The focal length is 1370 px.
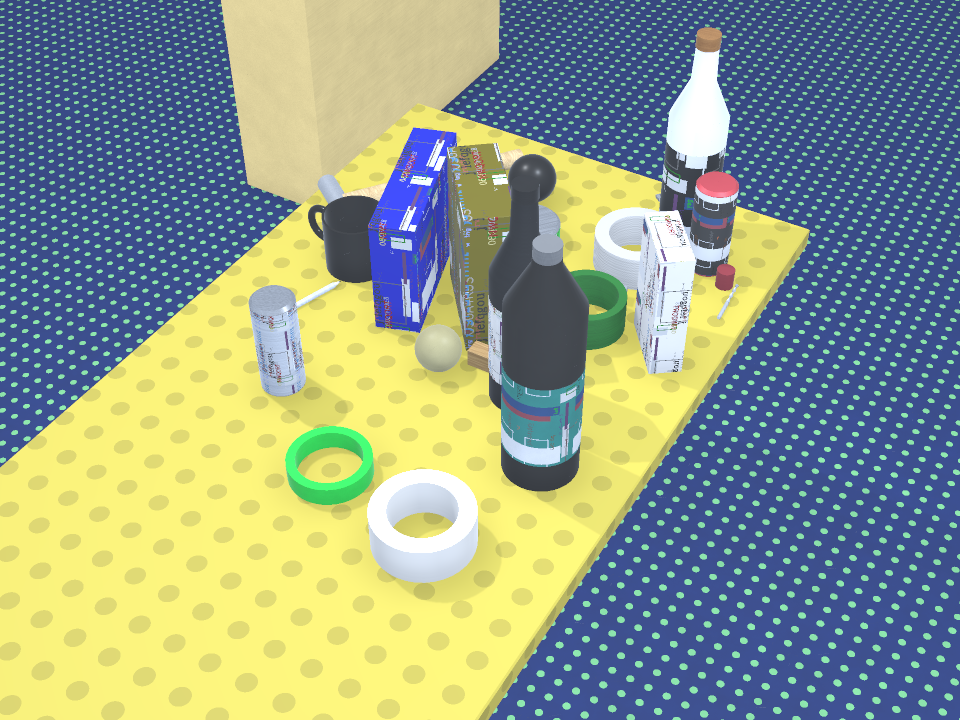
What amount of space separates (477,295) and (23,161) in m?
1.817

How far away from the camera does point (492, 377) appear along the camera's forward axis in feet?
5.183

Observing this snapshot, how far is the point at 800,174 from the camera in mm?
3019

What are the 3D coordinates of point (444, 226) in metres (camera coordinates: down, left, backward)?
(-0.171, 0.045, -1.751)

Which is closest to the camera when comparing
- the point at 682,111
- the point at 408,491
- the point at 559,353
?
the point at 559,353

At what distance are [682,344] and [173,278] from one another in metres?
1.444

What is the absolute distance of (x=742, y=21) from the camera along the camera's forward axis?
3517mm

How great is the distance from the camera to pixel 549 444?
1.454 metres

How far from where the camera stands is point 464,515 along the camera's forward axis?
55.80 inches

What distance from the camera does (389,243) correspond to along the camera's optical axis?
161.1 cm

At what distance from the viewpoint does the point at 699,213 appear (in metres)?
1.714

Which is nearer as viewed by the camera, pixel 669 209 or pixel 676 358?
pixel 676 358

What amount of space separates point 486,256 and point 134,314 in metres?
1.302

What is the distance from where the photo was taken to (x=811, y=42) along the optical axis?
3.437m

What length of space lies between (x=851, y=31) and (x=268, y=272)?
7.237 feet

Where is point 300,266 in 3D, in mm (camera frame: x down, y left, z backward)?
(-123, 236, -1796)

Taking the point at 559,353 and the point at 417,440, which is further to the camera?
the point at 417,440
